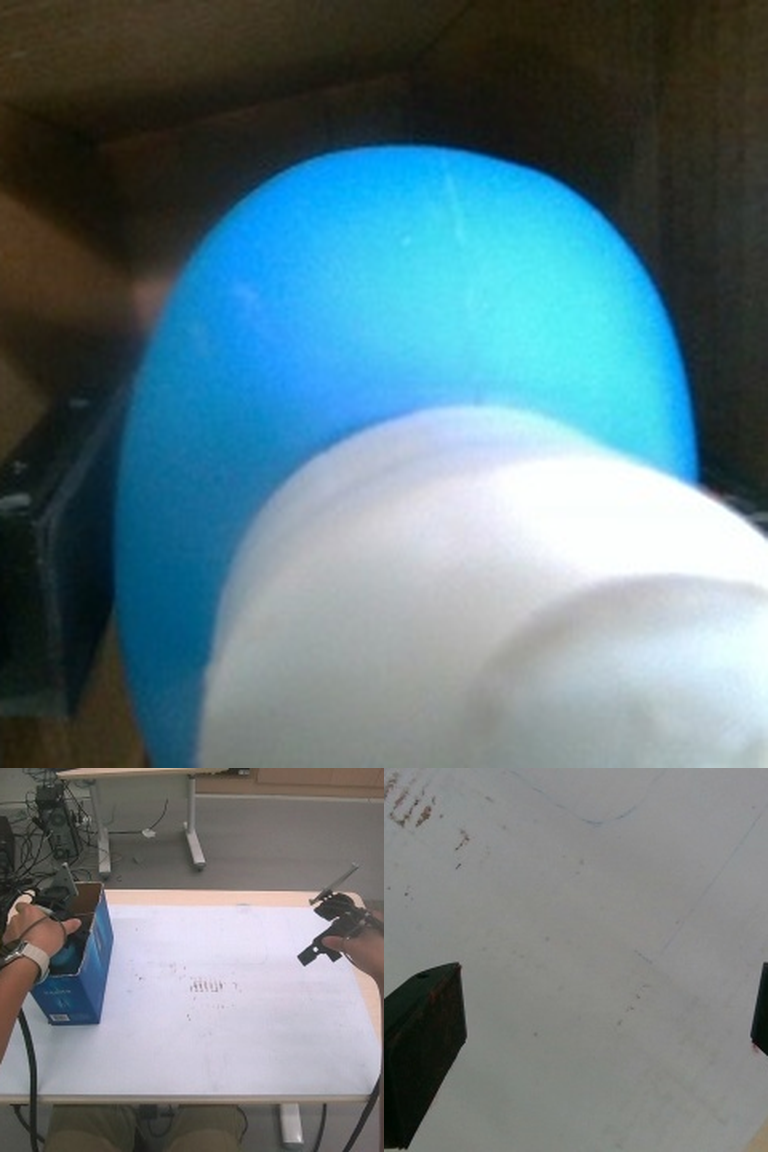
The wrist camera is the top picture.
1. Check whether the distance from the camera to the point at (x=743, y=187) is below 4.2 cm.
No
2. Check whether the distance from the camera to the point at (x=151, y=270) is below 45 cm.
Yes
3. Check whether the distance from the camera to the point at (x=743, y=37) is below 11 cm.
Yes
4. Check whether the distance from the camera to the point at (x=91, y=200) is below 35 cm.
Yes
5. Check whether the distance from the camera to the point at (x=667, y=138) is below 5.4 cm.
No
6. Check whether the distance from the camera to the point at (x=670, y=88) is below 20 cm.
Yes
